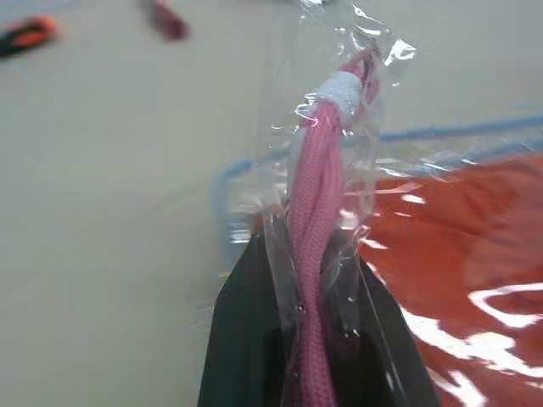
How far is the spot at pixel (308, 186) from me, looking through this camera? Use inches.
2.7 in.
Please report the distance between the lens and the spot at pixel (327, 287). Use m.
0.065 m.
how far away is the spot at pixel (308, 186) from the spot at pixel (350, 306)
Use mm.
25 mm.
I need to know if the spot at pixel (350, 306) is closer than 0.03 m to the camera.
No.
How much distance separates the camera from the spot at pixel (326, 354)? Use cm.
6.3 cm.
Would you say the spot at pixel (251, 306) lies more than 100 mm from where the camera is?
No.
